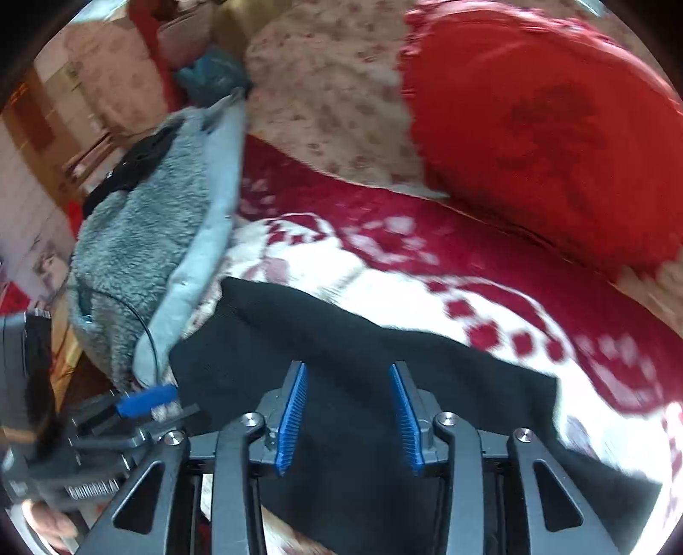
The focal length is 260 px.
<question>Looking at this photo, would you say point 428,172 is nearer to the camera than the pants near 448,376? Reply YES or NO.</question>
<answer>NO</answer>
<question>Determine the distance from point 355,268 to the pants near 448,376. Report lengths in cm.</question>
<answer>12.9 cm or so.</answer>
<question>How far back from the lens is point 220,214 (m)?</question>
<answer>About 0.327 m.</answer>
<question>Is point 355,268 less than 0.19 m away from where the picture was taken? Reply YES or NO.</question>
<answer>NO</answer>
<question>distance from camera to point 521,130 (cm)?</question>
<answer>Approximately 16.3 cm.</answer>
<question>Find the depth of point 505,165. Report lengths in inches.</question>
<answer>Its depth is about 7.8 in.</answer>
